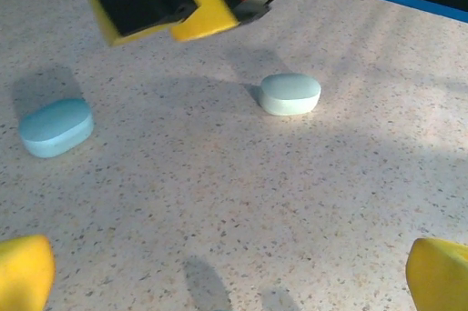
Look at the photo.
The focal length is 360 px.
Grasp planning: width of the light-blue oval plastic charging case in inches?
roughly 2.2 inches

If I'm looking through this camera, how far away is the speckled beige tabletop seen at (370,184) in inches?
roughly 11.4 inches

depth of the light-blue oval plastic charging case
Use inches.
roughly 11.1 inches

